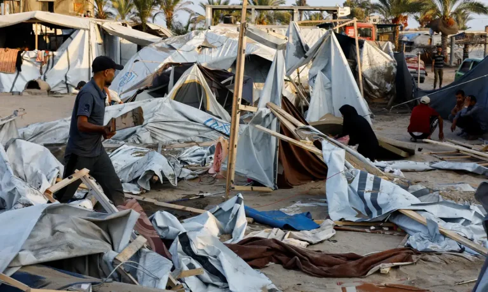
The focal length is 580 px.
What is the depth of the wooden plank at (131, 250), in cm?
347.3
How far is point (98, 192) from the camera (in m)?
4.270
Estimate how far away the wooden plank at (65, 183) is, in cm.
439.5
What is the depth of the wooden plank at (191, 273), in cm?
377.3
